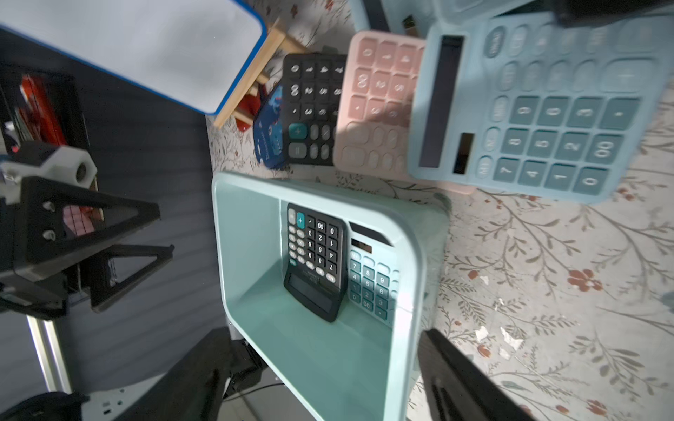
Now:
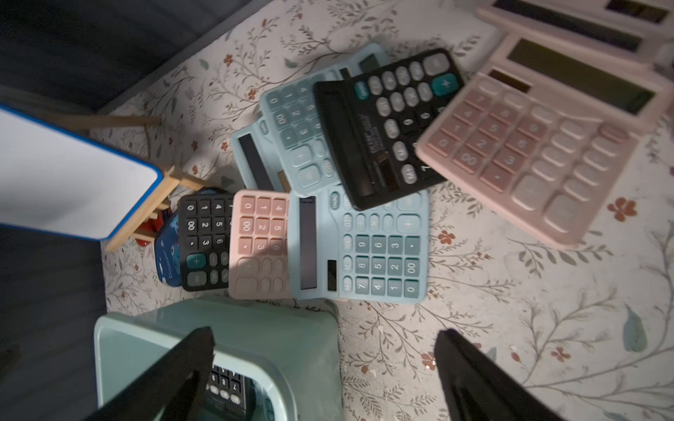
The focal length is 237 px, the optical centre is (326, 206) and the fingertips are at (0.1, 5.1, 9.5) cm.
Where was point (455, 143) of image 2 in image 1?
out of view
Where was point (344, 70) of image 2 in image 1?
out of view
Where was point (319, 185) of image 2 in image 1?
[484, 8]
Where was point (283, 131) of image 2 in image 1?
out of view
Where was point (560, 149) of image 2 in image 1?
out of view
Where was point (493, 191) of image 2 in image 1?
out of view
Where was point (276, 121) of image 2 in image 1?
out of view
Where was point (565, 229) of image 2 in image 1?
out of view
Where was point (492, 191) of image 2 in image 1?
out of view
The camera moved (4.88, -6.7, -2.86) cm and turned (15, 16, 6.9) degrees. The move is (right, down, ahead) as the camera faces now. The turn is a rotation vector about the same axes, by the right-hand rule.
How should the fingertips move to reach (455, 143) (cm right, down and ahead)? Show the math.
Same point in image 1: out of view, so can't triangulate
Depth by eye ≈ 18.5 cm
Right of the camera ≈ 10.1 cm
Down from the camera ≈ -4.6 cm
Offset = (right, down, depth) - fingertips = (10.1, -4.6, 18.5) - (0.1, 5.1, 9.5) = (10.0, -9.7, 9.0) cm
Between the fingers? no
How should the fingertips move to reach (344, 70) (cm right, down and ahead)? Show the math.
Same point in image 1: out of view, so can't triangulate
Depth by eye ≈ 26.6 cm
Right of the camera ≈ 2.0 cm
Down from the camera ≈ -14.2 cm
Offset = (right, down, depth) - fingertips = (2.0, -14.2, 26.6) - (0.1, 5.1, 9.5) = (1.9, -19.3, 17.1) cm
Between the fingers? no
